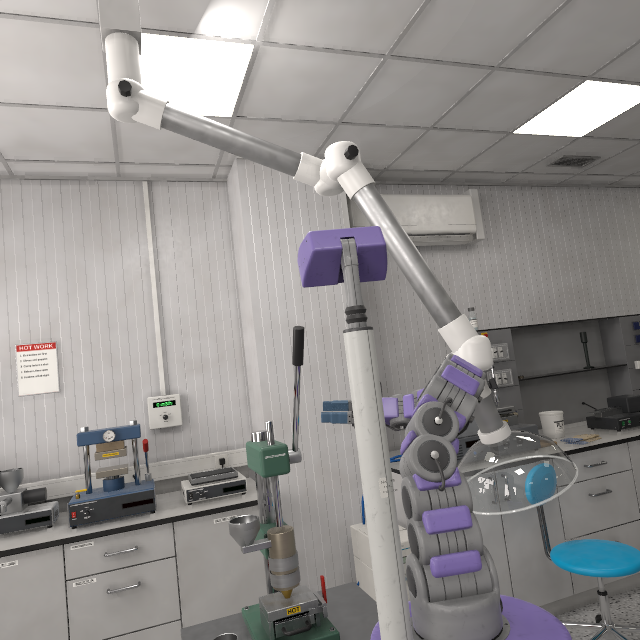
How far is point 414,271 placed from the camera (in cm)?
158.9

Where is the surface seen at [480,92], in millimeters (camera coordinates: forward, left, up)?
(2827, -888, 1258)

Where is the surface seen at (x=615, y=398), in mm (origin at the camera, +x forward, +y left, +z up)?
(3662, -2117, -562)

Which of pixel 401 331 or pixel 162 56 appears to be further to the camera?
pixel 401 331

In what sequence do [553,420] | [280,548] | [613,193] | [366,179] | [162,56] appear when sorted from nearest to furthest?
1. [280,548]
2. [366,179]
3. [162,56]
4. [553,420]
5. [613,193]

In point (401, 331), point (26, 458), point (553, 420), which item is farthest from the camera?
point (401, 331)

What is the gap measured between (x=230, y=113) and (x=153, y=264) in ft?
3.75

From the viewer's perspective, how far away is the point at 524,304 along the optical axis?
4306 mm

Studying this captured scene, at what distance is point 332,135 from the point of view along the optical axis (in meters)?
3.13

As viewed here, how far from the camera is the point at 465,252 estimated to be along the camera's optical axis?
4179 millimetres

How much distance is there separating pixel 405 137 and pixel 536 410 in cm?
226.2

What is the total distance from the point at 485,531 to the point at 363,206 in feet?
6.74

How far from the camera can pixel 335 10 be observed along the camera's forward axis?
204.8 cm

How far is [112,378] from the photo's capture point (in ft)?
10.45

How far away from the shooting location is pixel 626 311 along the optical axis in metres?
4.67

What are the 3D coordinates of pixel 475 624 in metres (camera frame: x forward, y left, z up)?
(0.853, -0.259, -0.508)

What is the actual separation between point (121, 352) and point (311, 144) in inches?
69.91

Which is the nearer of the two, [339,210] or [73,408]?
[73,408]

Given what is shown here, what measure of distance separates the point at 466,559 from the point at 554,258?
412.7 centimetres

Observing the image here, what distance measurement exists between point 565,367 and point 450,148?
6.417ft

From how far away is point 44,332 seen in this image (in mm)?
3096

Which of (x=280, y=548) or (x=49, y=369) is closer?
(x=280, y=548)

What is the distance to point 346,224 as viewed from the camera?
3.43 m
